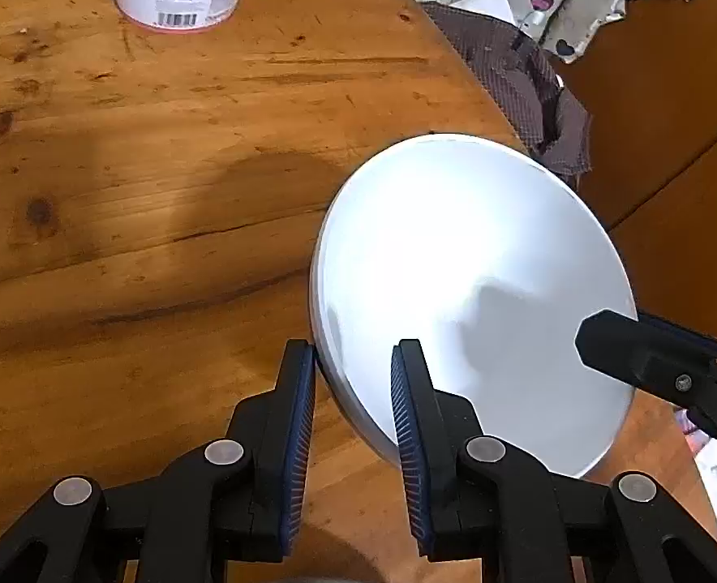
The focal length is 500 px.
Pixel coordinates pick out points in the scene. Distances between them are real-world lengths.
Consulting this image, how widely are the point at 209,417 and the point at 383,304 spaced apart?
92 millimetres

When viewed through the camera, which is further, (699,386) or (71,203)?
(71,203)

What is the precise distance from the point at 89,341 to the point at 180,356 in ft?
0.132

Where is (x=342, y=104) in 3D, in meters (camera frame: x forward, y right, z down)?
(0.298, -0.010, -0.117)

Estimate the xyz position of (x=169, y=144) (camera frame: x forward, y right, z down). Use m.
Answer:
(0.241, -0.100, -0.075)

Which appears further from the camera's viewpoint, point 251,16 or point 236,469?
point 251,16

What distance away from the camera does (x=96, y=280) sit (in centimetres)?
20.0

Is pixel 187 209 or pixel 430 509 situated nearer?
pixel 430 509

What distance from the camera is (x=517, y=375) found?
17.2 centimetres

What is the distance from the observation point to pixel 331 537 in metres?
0.193

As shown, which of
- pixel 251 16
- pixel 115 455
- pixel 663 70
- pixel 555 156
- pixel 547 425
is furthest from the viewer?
pixel 663 70

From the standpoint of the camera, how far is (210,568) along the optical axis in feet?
0.192

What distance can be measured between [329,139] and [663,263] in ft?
2.814

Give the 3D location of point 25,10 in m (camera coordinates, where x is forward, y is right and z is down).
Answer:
(0.238, -0.225, -0.180)

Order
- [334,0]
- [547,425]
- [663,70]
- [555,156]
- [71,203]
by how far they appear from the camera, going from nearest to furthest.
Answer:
[547,425] < [71,203] < [334,0] < [555,156] < [663,70]

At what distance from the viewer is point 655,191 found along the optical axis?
83.0 centimetres

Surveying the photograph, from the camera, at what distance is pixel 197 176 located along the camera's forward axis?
24.0 centimetres

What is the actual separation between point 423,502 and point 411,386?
0.029m

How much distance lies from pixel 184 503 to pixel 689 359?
13.8cm

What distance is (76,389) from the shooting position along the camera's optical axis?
179mm

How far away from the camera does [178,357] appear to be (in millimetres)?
201

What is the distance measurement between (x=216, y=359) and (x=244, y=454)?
13.2cm

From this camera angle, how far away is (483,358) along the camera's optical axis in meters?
0.176
